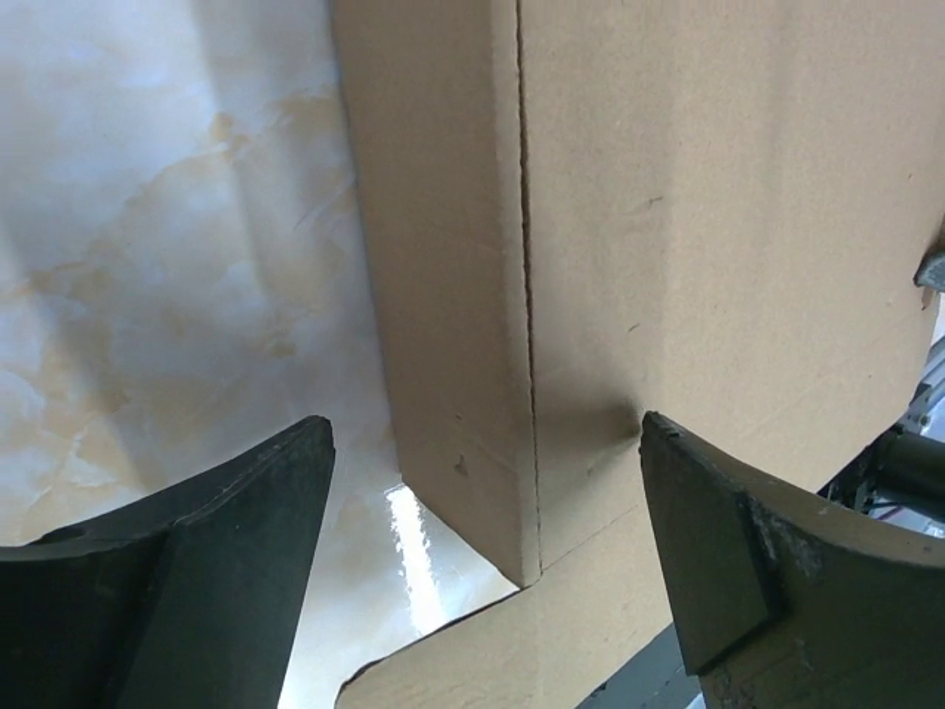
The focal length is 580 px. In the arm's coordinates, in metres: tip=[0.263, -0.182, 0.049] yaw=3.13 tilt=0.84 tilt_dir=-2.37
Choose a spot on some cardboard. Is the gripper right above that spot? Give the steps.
Cardboard: at (635, 207)
Going straight down, the gripper lands at: (483, 429)
Gap right in the picture ≈ 0.019 m
Gap up in the picture ≈ 0.056 m
Picture right, in the arm's axes = (cos(yaw), sin(yaw)) = (cos(3.13), sin(3.13)) = (-1.000, 0.012)
Picture up, in the arm's axes = (-sin(yaw), cos(yaw)) = (-0.012, -1.000)
Move = gap right × picture right + gap up × picture up = 0.019 × (-1.000, 0.012) + 0.056 × (-0.012, -1.000) = (-0.020, -0.056) m
New position = tip + move = (0.263, -0.182) + (-0.020, -0.056) = (0.243, -0.238) m
Distance to move = √((-0.020)² + (-0.056)²) = 0.059 m
Lined up (within 0.02 m)? 0.059 ≥ 0.02, so no
